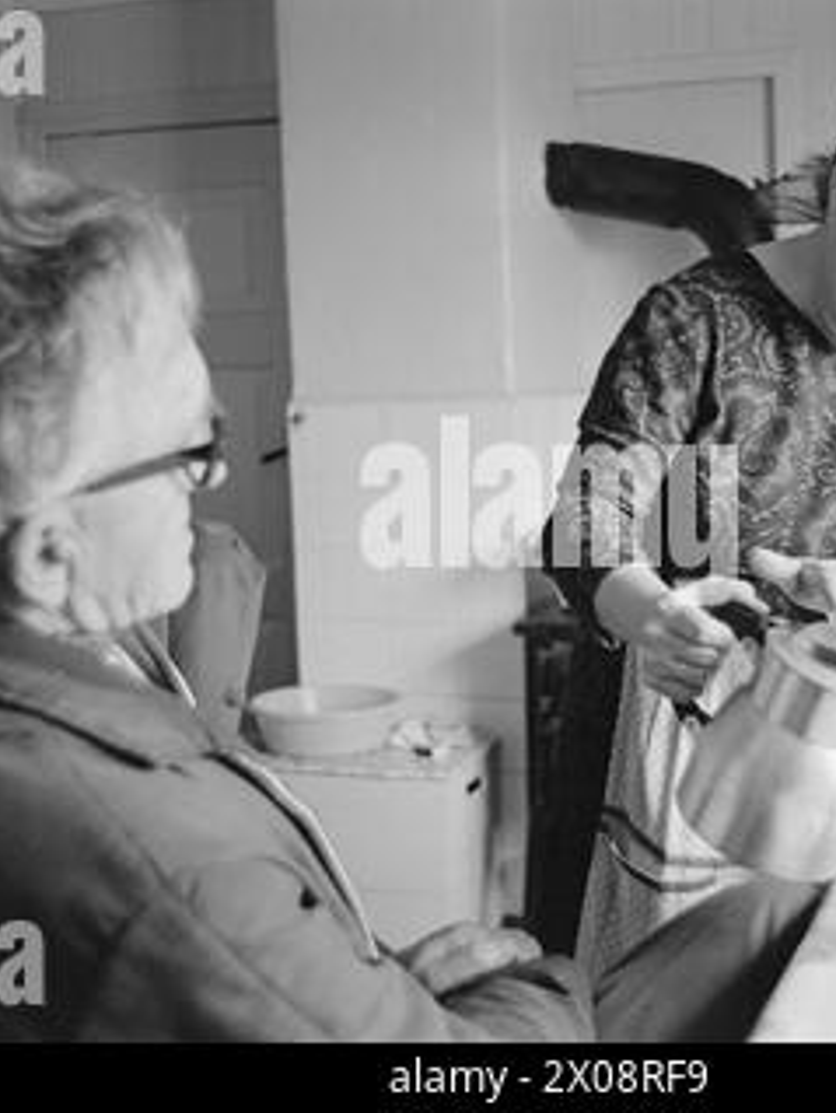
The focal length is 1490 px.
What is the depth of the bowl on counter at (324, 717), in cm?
349.6
